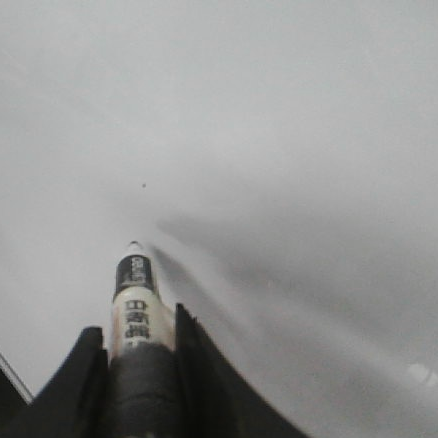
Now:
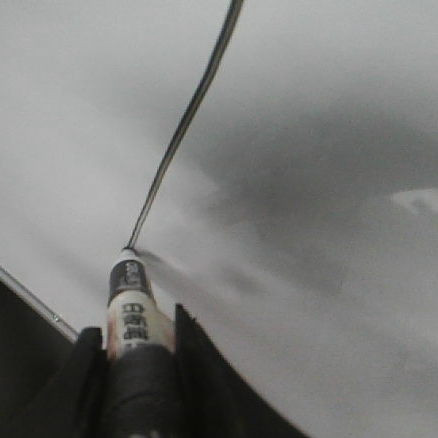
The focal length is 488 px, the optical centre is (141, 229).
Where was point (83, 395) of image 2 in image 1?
on the gripper
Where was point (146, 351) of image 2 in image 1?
on the gripper
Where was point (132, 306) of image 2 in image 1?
moved
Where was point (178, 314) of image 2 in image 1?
on the gripper
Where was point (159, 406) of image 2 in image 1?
on the gripper
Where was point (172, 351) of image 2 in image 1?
on the gripper
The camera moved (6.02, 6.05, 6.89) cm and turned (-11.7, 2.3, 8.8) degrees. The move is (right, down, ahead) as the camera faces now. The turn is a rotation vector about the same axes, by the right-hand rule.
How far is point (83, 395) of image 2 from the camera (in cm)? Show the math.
In image 1: it moves with the camera, so can't triangulate
Depth ≈ 8.2 cm
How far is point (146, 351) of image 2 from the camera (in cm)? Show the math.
In image 1: it moves with the camera, so can't triangulate
Depth ≈ 9.4 cm
